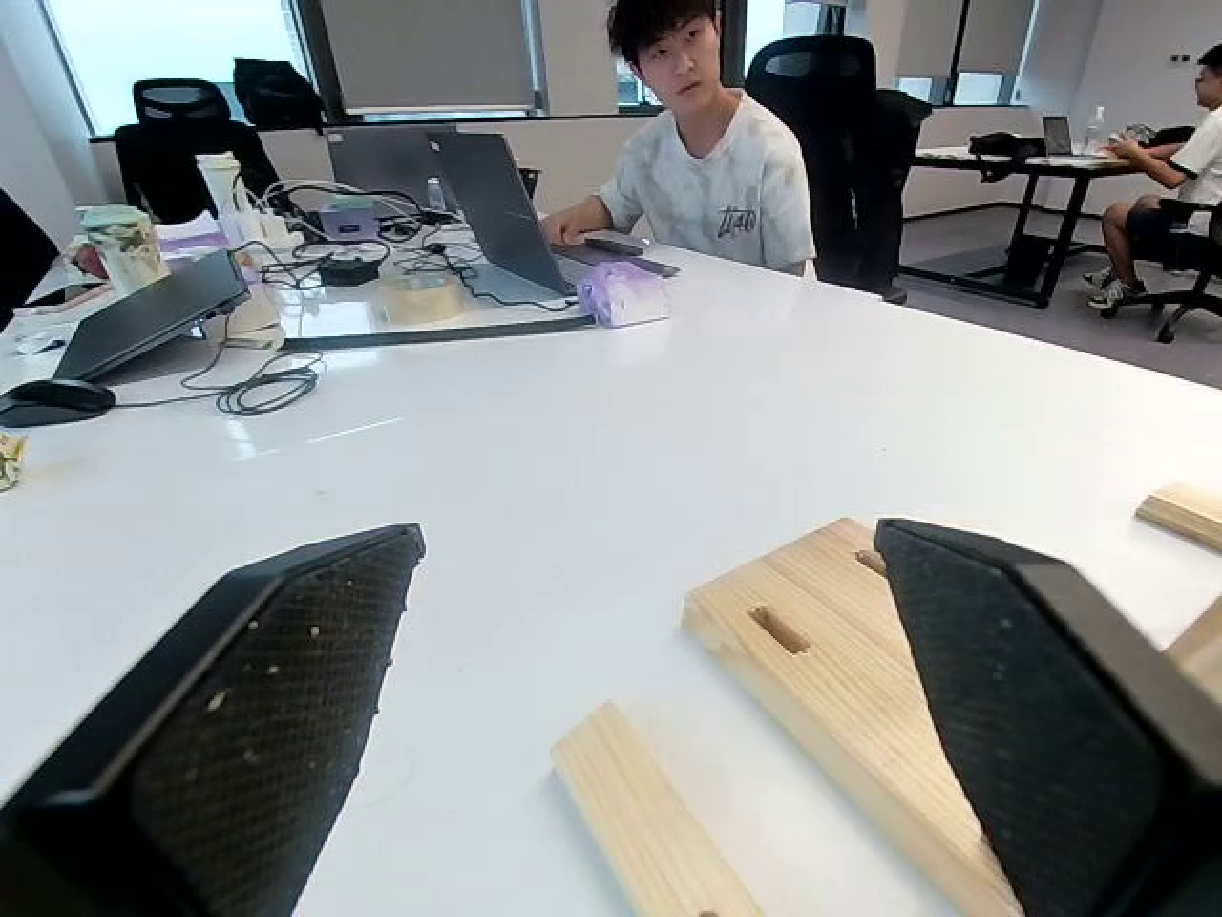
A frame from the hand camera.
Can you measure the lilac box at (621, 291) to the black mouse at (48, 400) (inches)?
roughly 24.4 in

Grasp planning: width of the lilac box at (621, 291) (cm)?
roughly 8.4 cm

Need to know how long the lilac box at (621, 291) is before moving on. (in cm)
roughly 11.9 cm

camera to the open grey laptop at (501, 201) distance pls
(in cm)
roughly 89.4 cm

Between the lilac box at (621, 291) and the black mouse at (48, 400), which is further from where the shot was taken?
the lilac box

